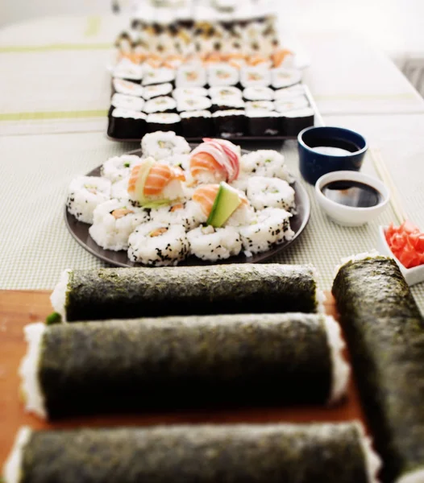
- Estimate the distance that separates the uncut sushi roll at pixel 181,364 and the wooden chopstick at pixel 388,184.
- 15 inches
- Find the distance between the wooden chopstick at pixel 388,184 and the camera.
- 30 inches
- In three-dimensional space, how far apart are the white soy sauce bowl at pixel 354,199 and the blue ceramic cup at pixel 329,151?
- 3 inches
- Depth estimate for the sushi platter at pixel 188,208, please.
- 26 inches
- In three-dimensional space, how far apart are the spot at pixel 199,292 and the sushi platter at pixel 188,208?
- 5 inches
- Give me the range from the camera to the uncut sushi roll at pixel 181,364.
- 19 inches
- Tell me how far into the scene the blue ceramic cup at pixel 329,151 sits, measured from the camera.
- 30 inches
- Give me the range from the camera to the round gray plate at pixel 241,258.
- 25 inches
